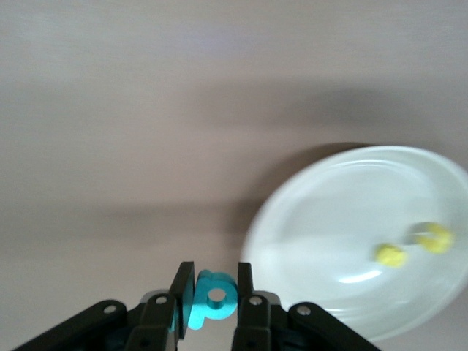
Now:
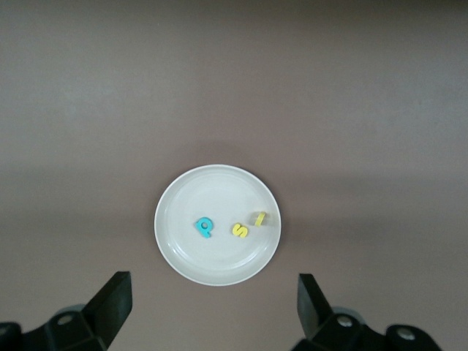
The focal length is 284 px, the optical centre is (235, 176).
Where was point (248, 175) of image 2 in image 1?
[438, 161]
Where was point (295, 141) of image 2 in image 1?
out of view
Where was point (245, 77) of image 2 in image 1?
out of view
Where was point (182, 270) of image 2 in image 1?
hidden
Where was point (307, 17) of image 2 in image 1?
out of view
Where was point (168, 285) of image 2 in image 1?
hidden
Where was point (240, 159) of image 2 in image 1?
[409, 127]
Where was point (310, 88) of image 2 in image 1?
out of view
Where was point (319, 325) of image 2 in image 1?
on the gripper
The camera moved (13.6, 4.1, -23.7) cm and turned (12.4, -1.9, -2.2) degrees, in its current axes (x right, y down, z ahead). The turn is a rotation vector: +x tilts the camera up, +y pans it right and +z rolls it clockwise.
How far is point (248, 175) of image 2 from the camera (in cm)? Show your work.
Same point in image 1: (438, 161)
Lens distortion: small
Without the rotation = (438, 161) rotated by (-12.4, 1.9, 2.2) degrees = (455, 232)
Parallax in x = 455 - 248 = 207 px
Pixels from centre = 455 - 235 = 220 px
Depth = (focal length · move right - pixels from centre · move ahead) / parallax = (284 · 13.6 - 220 · (-23.7)) / 207 = (3862.4 - (-5214)) / 207 = 9076.4 / 207 = 43.8 cm
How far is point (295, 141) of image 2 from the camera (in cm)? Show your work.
Same point in image 1: out of view, so can't triangulate
Depth by eye ≈ 44.7 cm
